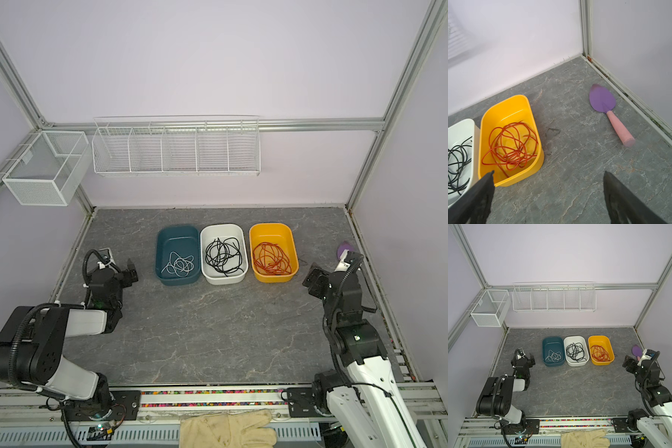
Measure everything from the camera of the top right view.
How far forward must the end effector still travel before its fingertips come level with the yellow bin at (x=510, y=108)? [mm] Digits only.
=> 338
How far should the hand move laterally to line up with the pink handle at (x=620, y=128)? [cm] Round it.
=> 18 right
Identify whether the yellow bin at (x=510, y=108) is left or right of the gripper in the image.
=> left
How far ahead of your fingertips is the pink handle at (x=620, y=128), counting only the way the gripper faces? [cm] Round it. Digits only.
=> 18
